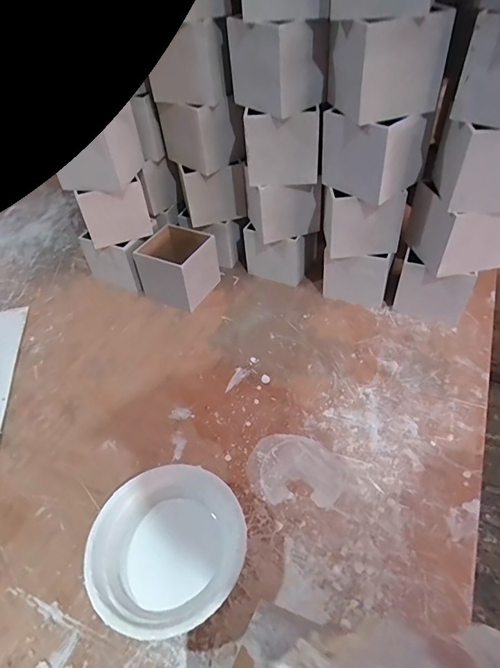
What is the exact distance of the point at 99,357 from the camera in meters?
0.728

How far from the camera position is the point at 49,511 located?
1.765 feet

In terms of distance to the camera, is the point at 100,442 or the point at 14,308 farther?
the point at 14,308

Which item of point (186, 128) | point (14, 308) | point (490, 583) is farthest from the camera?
point (490, 583)

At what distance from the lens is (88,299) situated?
0.846 m

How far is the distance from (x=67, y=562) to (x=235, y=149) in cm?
68.8

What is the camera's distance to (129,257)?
785mm

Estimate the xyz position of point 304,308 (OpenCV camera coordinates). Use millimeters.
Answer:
(105, -48, 785)

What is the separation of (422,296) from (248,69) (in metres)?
0.447

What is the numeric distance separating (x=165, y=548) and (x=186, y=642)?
95 millimetres

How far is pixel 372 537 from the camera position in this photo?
490 millimetres

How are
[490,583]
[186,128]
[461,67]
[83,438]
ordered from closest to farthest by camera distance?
[461,67] < [83,438] < [186,128] < [490,583]

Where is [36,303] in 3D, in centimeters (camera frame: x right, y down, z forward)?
(-43.9, -6.2, 84.3)

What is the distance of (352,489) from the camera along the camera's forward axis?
53.1 cm

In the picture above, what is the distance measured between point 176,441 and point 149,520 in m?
0.119

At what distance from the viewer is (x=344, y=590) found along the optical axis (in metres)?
0.455

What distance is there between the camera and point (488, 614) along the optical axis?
0.948 metres

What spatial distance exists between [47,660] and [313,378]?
475mm

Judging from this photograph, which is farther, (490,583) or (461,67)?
(490,583)

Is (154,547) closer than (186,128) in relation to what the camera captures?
Yes

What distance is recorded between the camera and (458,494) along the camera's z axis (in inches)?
20.39

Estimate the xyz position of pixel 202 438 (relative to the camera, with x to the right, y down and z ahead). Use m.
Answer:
(-0.070, 0.153, 0.599)

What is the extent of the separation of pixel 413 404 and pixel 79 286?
696 mm
